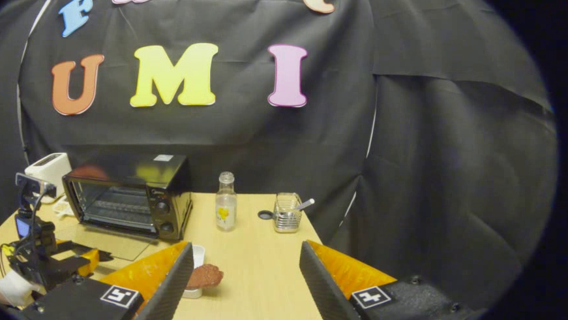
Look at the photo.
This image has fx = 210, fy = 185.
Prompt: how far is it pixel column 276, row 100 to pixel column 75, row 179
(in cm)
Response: 76.0 cm.

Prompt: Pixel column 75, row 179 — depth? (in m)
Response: 0.332 m.

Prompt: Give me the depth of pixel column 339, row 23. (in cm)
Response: 73.7 cm.

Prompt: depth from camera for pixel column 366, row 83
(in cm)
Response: 83.6 cm.

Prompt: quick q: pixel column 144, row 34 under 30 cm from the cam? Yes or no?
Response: No.

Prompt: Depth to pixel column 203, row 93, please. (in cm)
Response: 73.7 cm.

